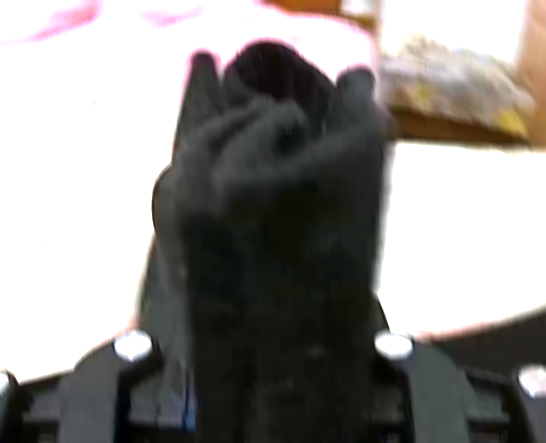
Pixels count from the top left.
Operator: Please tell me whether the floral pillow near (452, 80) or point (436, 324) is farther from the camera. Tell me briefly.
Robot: Probably the floral pillow near (452, 80).
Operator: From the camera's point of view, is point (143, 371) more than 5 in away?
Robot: no
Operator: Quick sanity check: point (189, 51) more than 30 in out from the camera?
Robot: yes
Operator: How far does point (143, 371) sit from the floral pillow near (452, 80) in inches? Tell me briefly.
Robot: I get 59.3 in.
